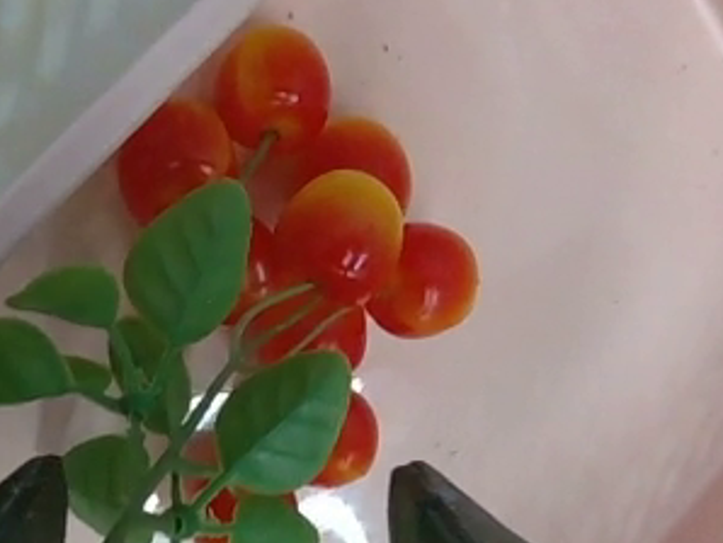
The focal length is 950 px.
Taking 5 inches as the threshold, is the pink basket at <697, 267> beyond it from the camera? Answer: yes
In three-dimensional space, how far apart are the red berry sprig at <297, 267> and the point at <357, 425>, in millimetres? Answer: 44 millimetres
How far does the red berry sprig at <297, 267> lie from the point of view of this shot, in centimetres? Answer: 17.7 centimetres
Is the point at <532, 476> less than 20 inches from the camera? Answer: yes
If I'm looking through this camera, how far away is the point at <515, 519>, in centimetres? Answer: 25.0 centimetres
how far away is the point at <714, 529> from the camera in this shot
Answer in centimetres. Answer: 26.6 centimetres
